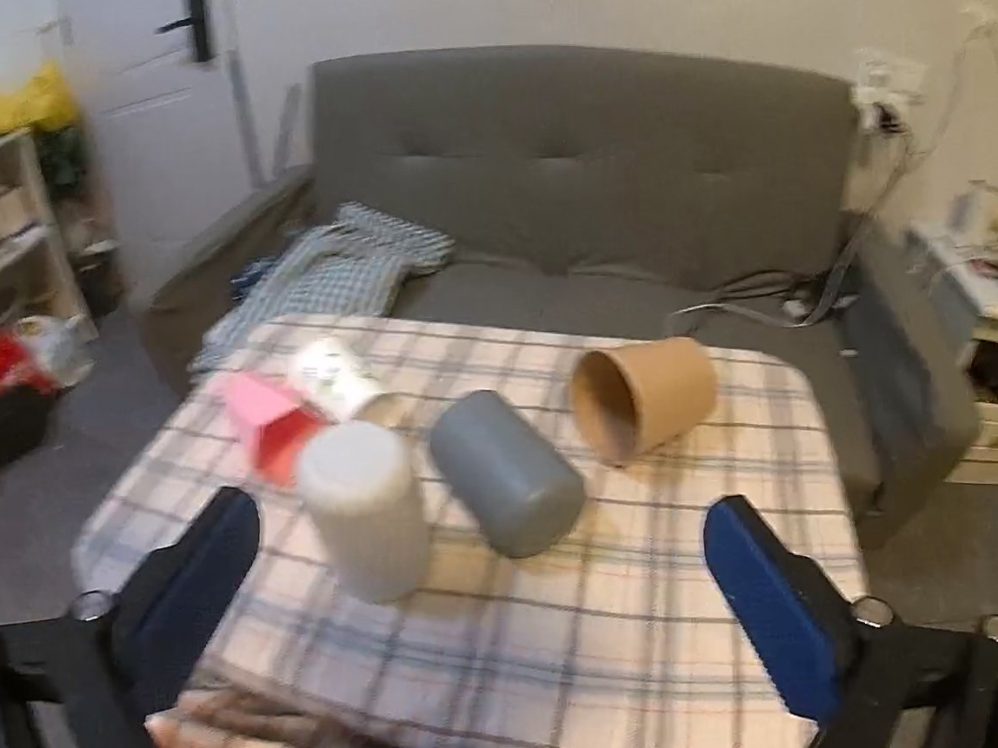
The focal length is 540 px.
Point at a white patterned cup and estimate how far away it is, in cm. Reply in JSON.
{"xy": [337, 377], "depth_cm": 40.6}
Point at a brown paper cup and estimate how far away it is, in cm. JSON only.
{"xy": [646, 395], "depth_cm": 34.8}
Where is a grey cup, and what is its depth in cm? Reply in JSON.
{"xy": [507, 473], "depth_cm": 31.5}
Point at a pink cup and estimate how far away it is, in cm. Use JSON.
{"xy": [268, 421], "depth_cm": 36.1}
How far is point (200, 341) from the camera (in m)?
0.945
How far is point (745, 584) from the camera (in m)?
0.083
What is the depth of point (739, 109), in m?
0.838
